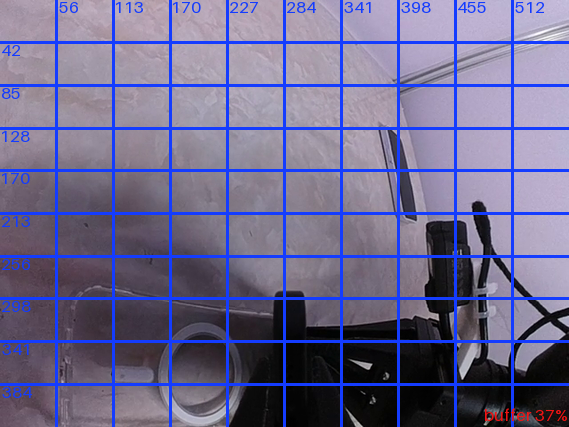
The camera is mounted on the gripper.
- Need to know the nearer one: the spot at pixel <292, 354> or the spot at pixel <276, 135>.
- The spot at pixel <292, 354>.
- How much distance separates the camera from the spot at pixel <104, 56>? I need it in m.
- About 0.143 m.
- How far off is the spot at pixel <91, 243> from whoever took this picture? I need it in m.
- About 0.124 m.
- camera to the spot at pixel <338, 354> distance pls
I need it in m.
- About 0.185 m.
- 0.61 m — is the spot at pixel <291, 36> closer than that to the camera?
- Yep.
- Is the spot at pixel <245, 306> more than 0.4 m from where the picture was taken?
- Nope.
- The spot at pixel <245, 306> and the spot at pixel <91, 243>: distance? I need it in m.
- About 0.100 m.
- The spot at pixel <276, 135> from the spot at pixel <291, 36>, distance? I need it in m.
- About 0.150 m.
